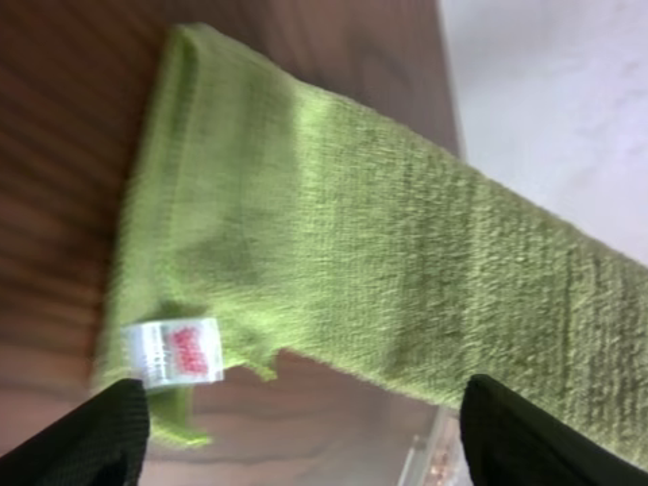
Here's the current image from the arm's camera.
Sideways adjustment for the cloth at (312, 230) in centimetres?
Right by 0.7 centimetres

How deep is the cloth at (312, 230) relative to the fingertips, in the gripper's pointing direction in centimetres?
About 7.1 centimetres

